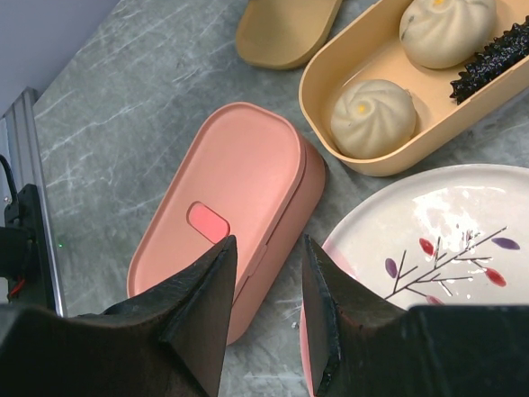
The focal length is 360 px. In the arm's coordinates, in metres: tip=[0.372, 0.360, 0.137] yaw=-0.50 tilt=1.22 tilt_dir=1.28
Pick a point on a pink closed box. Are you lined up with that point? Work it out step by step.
Pink closed box: at (237, 184)
Spot straight below the gripper: (356, 269)
Gap right in the picture: about -0.070 m
Gap up in the picture: about 0.060 m
Picture right, in the arm's axes = (cos(yaw), sin(yaw)) = (cos(-0.50), sin(-0.50)) = (0.878, -0.479)
Picture up, in the arm's axes = (-sin(yaw), cos(yaw)) = (0.479, 0.878)
Move = gap right * picture right + gap up * picture up = -0.070 * (0.878, -0.479) + 0.060 * (0.479, 0.878) = (-0.033, 0.086) m
New position = tip + move = (0.372, 0.360) + (-0.033, 0.086) = (0.339, 0.446) m
Length of the move = sqrt((-0.033)^2 + 0.086^2) = 0.092 m
Lined up (within 0.02 m)? 0.092 >= 0.02, so no
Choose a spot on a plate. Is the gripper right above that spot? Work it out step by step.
Plate: at (453, 230)
Spot straight below the gripper: (356, 269)
Gap right in the picture: about 0.065 m
Gap up in the picture: about 0.022 m
Picture right, in the arm's axes = (cos(yaw), sin(yaw)) = (cos(-0.50), sin(-0.50)) = (0.878, -0.479)
Picture up, in the arm's axes = (-sin(yaw), cos(yaw)) = (0.479, 0.878)
Move = gap right * picture right + gap up * picture up = 0.065 * (0.878, -0.479) + 0.022 * (0.479, 0.878) = (0.068, -0.012) m
New position = tip + move = (0.372, 0.360) + (0.068, -0.012) = (0.440, 0.348) m
Length of the move = sqrt(0.068^2 + (-0.012)^2) = 0.069 m
Lined up (within 0.02 m)? 0.069 >= 0.02, so no
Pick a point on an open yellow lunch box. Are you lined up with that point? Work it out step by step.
Open yellow lunch box: at (320, 102)
Spot straight below the gripper: (356, 269)
Gap right in the picture: about -0.015 m
Gap up in the picture: about 0.125 m
Picture right, in the arm's axes = (cos(yaw), sin(yaw)) = (cos(-0.50), sin(-0.50)) = (0.878, -0.479)
Picture up, in the arm's axes = (-sin(yaw), cos(yaw)) = (0.479, 0.878)
Move = gap right * picture right + gap up * picture up = -0.015 * (0.878, -0.479) + 0.125 * (0.479, 0.878) = (0.047, 0.117) m
New position = tip + move = (0.372, 0.360) + (0.047, 0.117) = (0.419, 0.477) m
Length of the move = sqrt(0.047^2 + 0.117^2) = 0.126 m
Lined up (within 0.02 m)? 0.126 >= 0.02, so no
